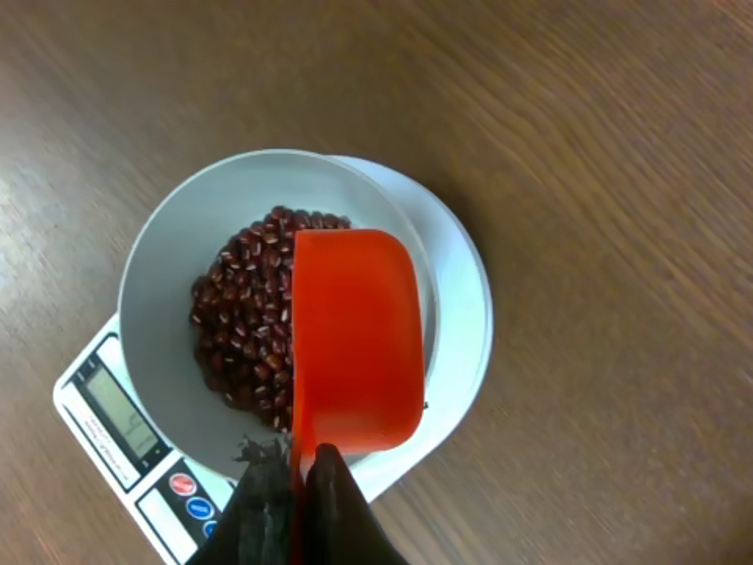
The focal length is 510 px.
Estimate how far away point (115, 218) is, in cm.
29.8
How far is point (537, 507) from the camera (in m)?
0.23
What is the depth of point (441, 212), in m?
0.22
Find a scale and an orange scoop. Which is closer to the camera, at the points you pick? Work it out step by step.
Scale: at (173, 493), depth ≈ 26.0 cm
Orange scoop: at (358, 316), depth ≈ 10.9 cm
Comparison: 10.9 < 26.0
Answer: orange scoop
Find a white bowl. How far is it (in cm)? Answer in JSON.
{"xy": [256, 181], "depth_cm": 20.4}
